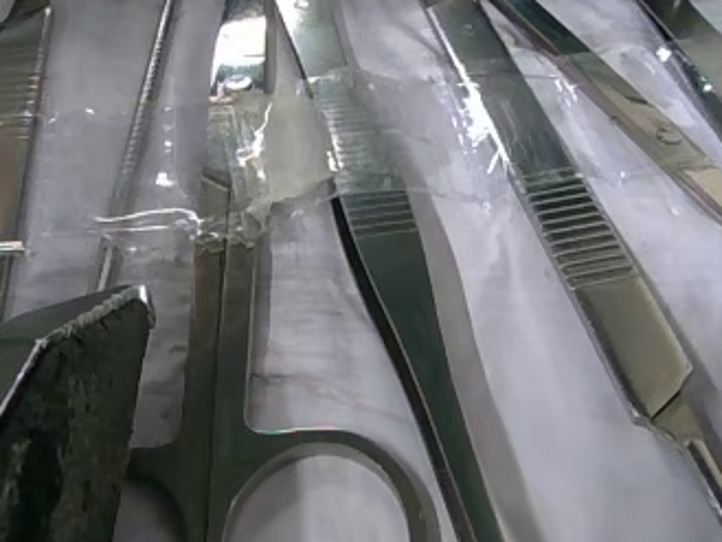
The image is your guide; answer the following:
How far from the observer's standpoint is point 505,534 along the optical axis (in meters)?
0.084

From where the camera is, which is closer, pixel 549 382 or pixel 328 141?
pixel 549 382

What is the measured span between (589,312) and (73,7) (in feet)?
0.342

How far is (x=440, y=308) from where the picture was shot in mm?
103

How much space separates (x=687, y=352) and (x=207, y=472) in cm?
5.4

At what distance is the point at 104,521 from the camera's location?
8.4cm

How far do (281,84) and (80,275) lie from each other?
0.045 meters

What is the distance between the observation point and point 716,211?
11.4cm

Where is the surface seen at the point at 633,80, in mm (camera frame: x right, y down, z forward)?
(43, -30, 136)

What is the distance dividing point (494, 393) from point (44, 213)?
0.064 meters

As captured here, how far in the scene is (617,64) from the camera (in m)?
0.139

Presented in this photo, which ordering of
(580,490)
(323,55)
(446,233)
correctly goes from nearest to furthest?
1. (580,490)
2. (446,233)
3. (323,55)

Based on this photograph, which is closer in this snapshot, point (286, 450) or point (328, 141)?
point (286, 450)

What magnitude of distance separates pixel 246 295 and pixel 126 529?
3.1 centimetres

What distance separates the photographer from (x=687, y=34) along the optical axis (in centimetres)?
14.5

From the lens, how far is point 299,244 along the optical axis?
0.112 metres

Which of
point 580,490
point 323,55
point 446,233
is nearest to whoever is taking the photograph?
point 580,490

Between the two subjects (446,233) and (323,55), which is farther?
(323,55)

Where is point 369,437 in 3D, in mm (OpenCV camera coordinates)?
(1, 18, 93)

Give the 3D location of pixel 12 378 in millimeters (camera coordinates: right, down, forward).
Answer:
(-28, 8, 68)

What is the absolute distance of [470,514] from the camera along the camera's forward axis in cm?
8.6

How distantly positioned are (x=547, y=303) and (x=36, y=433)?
6.0 cm

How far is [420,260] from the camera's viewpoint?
0.108 meters
